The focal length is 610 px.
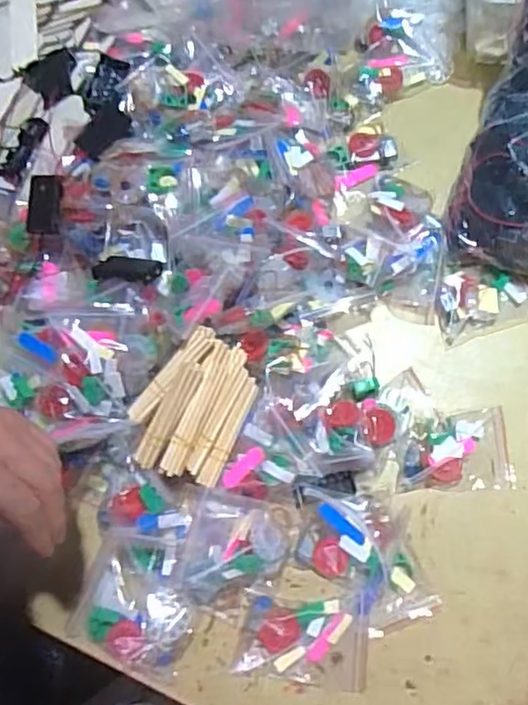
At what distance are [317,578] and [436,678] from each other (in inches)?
5.16

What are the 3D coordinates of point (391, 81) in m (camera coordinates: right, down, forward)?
(0.152, -0.323, 0.679)

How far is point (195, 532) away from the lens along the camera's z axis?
57.5 centimetres

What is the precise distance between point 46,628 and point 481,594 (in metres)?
0.383

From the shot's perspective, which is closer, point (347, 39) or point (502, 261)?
point (502, 261)

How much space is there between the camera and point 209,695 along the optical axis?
1.843 ft

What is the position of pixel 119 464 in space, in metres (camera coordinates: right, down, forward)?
(-0.131, 0.101, 0.603)

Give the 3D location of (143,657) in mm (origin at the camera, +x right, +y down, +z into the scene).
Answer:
(-98, 255, 563)

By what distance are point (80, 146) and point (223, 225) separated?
18.0 cm

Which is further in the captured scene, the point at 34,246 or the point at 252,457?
the point at 34,246

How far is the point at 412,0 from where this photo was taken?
68.7cm

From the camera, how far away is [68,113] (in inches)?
25.39

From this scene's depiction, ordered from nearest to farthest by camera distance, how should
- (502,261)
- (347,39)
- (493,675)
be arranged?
(493,675), (502,261), (347,39)

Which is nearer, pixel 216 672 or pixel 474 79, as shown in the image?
pixel 216 672

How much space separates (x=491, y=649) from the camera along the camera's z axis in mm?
543

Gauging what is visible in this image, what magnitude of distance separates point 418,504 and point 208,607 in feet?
0.688

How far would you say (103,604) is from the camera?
1.872 feet

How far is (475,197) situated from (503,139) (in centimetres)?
6.4

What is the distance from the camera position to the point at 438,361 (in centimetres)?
61.1

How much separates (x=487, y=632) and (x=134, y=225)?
1.642 feet

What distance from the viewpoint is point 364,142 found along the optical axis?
666 mm

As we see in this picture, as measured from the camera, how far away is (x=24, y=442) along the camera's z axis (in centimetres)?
44.1

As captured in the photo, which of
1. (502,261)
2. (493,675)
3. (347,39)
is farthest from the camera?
(347,39)
